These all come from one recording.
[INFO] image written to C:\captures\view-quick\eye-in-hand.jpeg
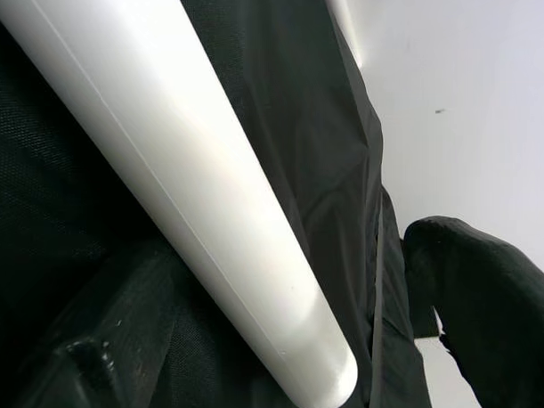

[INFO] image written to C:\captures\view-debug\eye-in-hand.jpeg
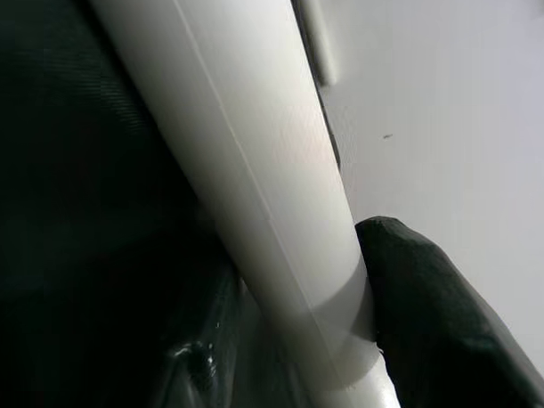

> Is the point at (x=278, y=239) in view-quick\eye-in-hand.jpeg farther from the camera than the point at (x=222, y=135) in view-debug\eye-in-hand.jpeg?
Yes.
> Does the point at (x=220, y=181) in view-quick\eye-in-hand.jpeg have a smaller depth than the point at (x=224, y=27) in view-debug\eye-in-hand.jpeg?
No.
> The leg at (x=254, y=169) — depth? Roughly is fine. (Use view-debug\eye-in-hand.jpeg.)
Roughly 6cm.
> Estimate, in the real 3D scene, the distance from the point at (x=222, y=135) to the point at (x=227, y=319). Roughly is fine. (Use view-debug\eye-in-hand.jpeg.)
Roughly 3cm.
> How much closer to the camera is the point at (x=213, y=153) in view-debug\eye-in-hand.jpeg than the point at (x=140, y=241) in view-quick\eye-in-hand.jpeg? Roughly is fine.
2cm.
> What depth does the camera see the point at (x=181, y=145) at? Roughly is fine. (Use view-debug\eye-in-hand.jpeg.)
Roughly 6cm.
